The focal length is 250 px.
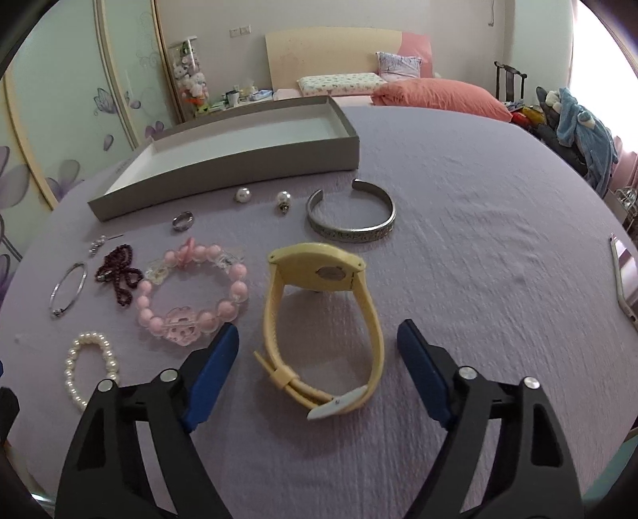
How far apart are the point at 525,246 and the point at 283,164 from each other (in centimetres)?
22.8

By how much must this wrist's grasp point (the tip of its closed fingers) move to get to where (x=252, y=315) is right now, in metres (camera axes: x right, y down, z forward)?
(-0.040, -0.004, 0.008)

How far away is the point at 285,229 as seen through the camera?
0.593ft

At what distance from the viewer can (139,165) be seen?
1.011 ft

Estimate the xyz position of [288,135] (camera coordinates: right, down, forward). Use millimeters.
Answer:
(-41, -165, 298)

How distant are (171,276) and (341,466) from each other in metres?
0.165

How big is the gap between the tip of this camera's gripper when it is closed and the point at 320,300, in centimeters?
1.7

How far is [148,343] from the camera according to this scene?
0.412 feet

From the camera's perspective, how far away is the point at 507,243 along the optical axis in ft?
0.514

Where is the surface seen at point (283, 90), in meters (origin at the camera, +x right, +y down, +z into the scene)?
(-0.295, -1.407, 1.681)

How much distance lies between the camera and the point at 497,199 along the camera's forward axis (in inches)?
7.64

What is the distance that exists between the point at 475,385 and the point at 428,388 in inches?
0.79

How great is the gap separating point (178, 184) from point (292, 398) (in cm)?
21.8

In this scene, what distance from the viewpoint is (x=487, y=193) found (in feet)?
0.652

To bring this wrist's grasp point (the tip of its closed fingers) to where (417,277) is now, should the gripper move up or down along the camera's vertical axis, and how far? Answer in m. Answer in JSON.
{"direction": "up", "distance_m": 0.025}

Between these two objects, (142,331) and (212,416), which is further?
(142,331)

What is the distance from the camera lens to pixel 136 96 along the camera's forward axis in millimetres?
1022

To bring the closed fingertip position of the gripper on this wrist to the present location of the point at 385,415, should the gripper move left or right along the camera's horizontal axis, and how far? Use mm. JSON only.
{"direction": "right", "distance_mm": 30}

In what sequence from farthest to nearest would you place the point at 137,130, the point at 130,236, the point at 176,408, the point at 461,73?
1. the point at 461,73
2. the point at 137,130
3. the point at 130,236
4. the point at 176,408

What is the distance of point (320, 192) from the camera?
0.202 m

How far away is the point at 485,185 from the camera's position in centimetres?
20.9

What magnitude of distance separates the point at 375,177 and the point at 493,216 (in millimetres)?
118

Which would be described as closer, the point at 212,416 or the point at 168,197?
the point at 212,416

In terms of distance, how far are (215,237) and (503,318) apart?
0.213 meters

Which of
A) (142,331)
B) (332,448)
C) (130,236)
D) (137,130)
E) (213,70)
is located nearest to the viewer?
(332,448)

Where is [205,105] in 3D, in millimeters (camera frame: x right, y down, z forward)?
(-950, -1285, 1603)

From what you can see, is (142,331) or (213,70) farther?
(213,70)
